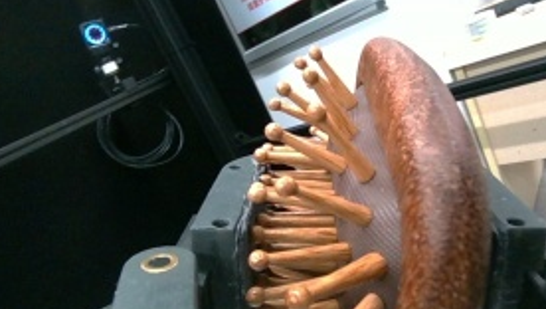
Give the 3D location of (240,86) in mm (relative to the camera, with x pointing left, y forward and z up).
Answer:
(102, 1423, 222)

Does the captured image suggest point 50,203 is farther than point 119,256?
No

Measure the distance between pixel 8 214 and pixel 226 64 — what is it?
0.737m

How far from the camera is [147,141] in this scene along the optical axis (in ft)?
4.793

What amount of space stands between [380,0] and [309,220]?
1.263 meters

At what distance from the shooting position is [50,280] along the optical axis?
4.019ft

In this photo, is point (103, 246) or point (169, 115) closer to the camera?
point (103, 246)

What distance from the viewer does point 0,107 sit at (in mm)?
1188

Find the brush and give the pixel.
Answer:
(390, 222)

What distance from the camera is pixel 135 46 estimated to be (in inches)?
55.24

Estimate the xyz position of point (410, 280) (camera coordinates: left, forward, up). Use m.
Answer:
(-0.021, 0.063, -0.019)

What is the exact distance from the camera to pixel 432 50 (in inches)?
48.00

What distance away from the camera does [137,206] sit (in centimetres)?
140.4

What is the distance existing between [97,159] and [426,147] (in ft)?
4.583

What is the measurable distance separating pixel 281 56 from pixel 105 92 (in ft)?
1.934

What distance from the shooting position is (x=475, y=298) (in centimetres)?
6.2

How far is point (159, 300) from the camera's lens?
0.066 metres

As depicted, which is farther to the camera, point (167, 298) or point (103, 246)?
point (103, 246)
